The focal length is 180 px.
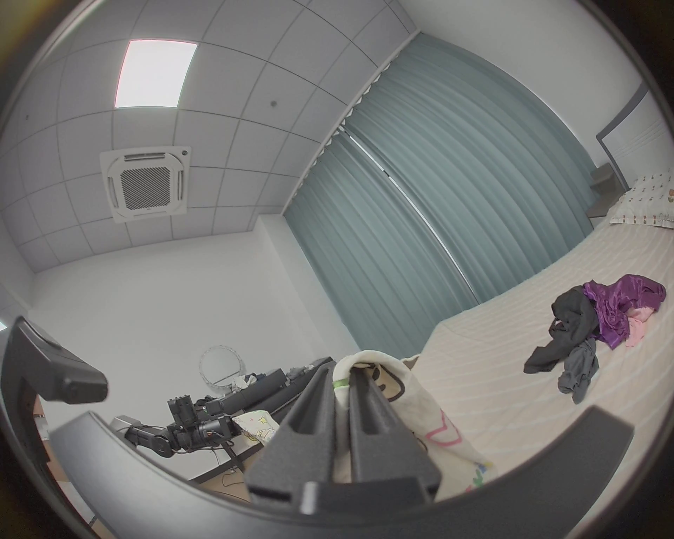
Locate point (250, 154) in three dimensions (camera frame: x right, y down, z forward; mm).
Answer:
(-1002, -1330, 1761)

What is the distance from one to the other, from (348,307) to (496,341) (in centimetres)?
187.9

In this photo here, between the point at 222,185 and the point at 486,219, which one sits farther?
the point at 222,185

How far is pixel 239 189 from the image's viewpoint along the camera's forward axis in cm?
211.4

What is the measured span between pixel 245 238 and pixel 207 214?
78.1 centimetres

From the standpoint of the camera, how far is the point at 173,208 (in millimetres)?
1674

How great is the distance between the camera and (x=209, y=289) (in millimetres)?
2091

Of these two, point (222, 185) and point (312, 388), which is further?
point (222, 185)

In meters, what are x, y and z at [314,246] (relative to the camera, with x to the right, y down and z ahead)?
(-0.332, -0.339, 2.685)

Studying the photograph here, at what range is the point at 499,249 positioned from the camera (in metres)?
1.197

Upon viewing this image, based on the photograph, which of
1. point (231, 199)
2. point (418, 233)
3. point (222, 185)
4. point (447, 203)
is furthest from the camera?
point (231, 199)

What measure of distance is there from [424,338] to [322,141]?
8.997ft

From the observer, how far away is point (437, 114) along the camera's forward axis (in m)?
1.236

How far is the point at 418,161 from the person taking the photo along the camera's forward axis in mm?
1491

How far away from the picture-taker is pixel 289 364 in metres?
2.175

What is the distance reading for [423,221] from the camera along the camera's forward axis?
1596 mm

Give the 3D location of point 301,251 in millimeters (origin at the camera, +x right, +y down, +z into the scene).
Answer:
(-560, -294, 2844)

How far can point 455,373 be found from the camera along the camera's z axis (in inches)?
26.62

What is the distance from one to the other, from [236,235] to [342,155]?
206.4 centimetres

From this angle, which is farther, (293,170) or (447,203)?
(293,170)

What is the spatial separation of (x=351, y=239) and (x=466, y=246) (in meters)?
1.269

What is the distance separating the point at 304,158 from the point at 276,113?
2.629ft

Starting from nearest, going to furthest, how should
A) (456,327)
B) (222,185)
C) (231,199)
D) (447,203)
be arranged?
1. (456,327)
2. (447,203)
3. (222,185)
4. (231,199)
